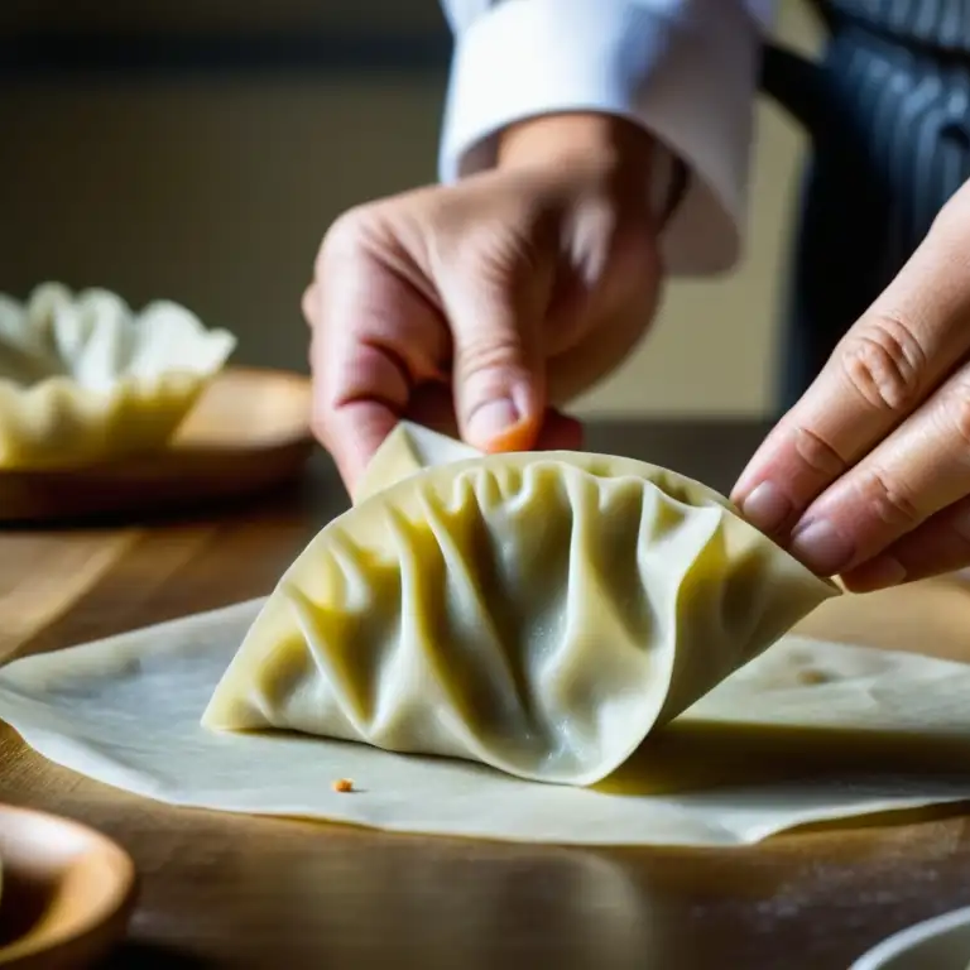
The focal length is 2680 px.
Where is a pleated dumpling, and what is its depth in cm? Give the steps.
Location: (514, 613)
Edge pixels: (234, 659), (835, 587)
Apparent size = sqrt((835 - 234)^2 + (659 - 587)^2) = 605 px
Physical size ≈ 12.0 cm
Depth = focal length * physical size / apparent size = 2680 * 12.0 / 605 = 53.2 cm
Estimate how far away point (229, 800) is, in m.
0.50
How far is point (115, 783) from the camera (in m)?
0.51
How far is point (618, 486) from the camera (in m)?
0.53
